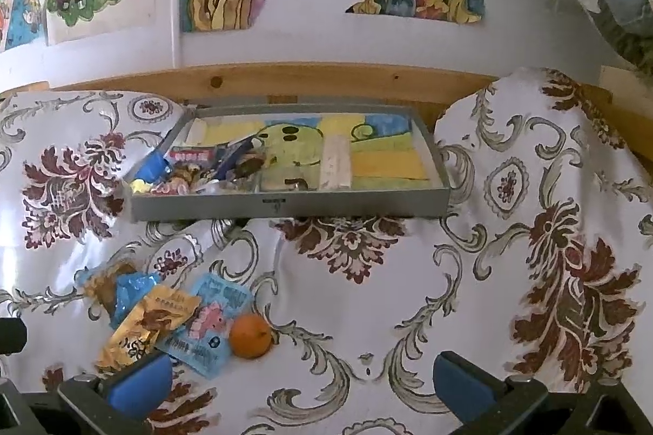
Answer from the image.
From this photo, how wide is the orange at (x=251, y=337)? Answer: 0.036 metres
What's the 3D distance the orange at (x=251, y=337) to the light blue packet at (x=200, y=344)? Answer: 0.045 metres
